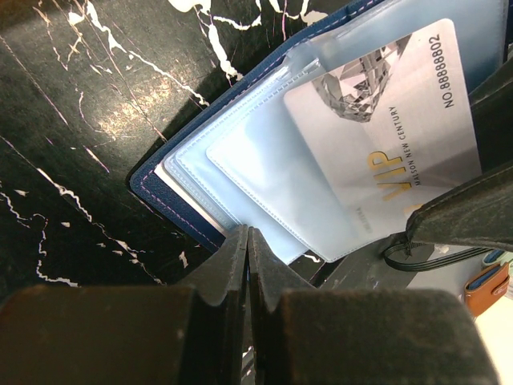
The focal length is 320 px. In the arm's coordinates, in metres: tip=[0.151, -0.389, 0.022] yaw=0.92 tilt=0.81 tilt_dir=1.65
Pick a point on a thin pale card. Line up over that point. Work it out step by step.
Thin pale card: pixel (383, 122)
Spot straight below the gripper: (236, 226)
Error right in the image ≈ 0.025 m
Error up in the image ≈ 0.055 m
Image right, in the arm's axes = (cos(yaw), sin(yaw)) = (cos(0.92), sin(0.92)) = (0.606, 0.796)
Image up, in the arm's axes = (-sin(yaw), cos(yaw)) = (-0.796, 0.606)
Move = error right * image right + error up * image up = 0.025 * (0.606, 0.796) + 0.055 * (-0.796, 0.606) = (-0.029, 0.053) m
New position = tip + move = (0.151, -0.389) + (-0.029, 0.053) = (0.122, -0.336) m
Length of the move = sqrt((-0.029)^2 + 0.053^2) = 0.060 m
Lined up before the move (within 0.02 m)? 0.060 >= 0.02, so no
